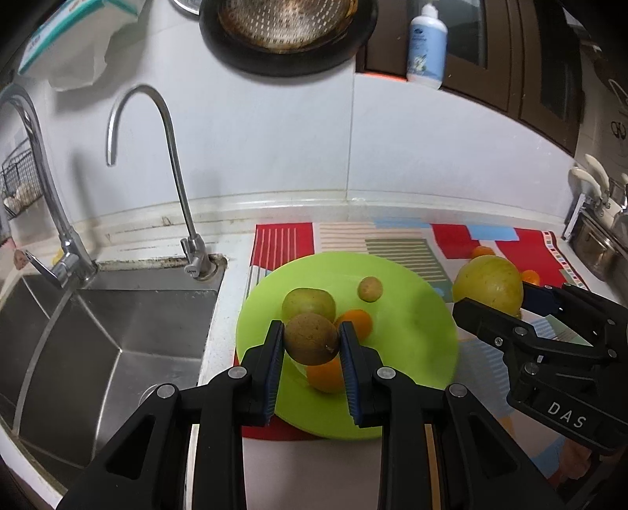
distance the lime-green plate at (412, 337) to the brown kiwi-like fruit at (311, 338) ... 16.4 cm
the small brown fruit at (369, 289) to the green fruit at (308, 304) straight line ... 7.9 cm
straight-line distance the spot at (249, 135) to the spot at (168, 221) ... 19.9 cm
the lime-green plate at (412, 337) depth (from camera) ... 22.4 cm
the spot at (251, 385) observed depth ... 7.4 cm
the green fruit at (308, 304) camera depth ... 20.6 cm
